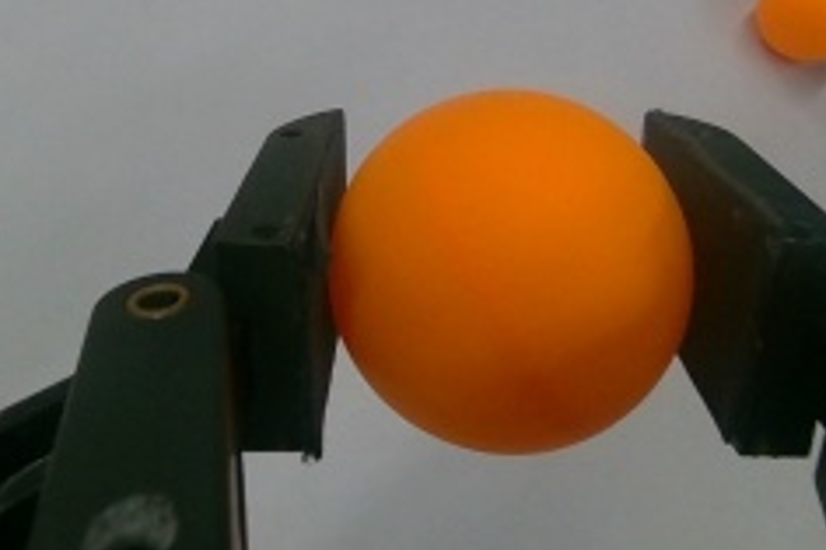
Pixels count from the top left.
Width of the orange ball @ (512, 264) greater than 6 centimetres?
No

